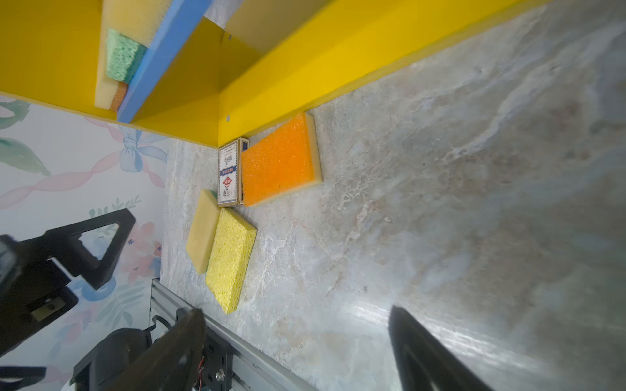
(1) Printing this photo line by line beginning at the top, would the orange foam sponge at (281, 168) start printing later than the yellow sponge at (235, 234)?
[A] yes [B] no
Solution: [B]
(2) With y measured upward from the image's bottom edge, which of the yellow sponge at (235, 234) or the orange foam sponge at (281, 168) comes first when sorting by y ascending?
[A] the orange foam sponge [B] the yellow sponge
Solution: [B]
